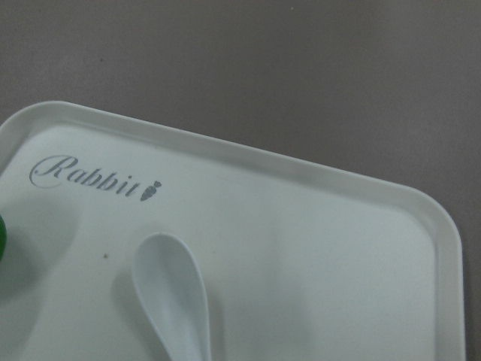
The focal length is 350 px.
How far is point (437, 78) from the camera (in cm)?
28.9
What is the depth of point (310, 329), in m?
0.195
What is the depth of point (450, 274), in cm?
20.6
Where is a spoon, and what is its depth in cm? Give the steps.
Position in the image: (166, 274)
Edge pixels: (143, 309), (204, 290)
Apparent size = sqrt((204 - 143)**2 + (309 - 290)**2) = 64 px
True size ~ 3.5 cm
Depth = focal length * true size / apparent size = 350 * 3.5 / 64 = 19.1 cm
